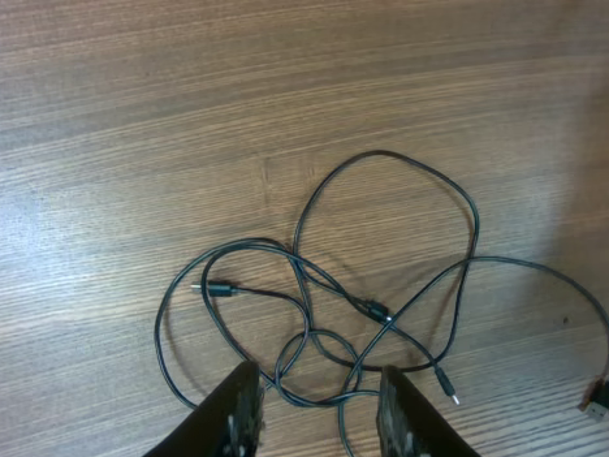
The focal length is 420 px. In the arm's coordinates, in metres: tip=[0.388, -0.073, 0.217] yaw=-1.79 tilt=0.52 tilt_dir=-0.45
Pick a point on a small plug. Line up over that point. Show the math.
Small plug: pixel (600, 402)
Where the gripper would land: (282, 294)
Gap right in the image ≈ 0.269 m
Gap up in the image ≈ -0.091 m
Image right, in the arm's axes = (cos(yaw), sin(yaw)) = (cos(-1.79), sin(-1.79)) = (-0.217, -0.976)
Image up, in the arm's axes = (-sin(yaw), cos(yaw)) = (0.976, -0.217)
Move = gap right · image right + gap up · image up = 0.269 · (-0.217, -0.976) + (-0.091) · (0.976, -0.217) = (-0.147, -0.243) m
New position = tip + move = (0.388, -0.073) + (-0.147, -0.243) = (0.241, -0.316) m
Distance to move = √((-0.147)² + (-0.243)²) = 0.284 m
Lined up before moving (within 0.02 m)? 0.284 ≥ 0.02, so no
